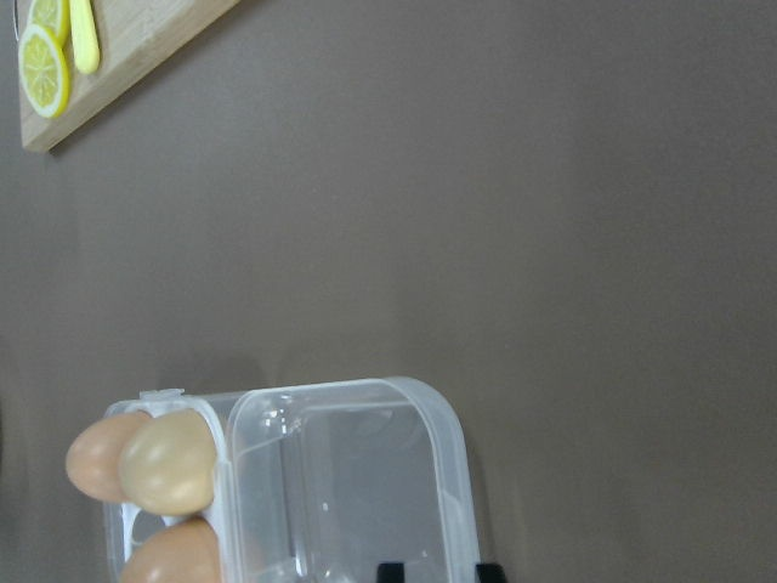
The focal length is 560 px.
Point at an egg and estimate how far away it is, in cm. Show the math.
Pixel: (95, 450)
Edges: (90, 496), (114, 415)
Size in the image = √((114 - 90)² + (496 - 415)²) = 84 px
Actual size ≈ 3.6 cm
Distance from the camera = focal length · actual size / size in the image = 560 · 3.6 / 84 = 24.0 cm
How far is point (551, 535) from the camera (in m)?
0.178
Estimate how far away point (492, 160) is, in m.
0.191
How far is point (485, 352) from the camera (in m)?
0.193
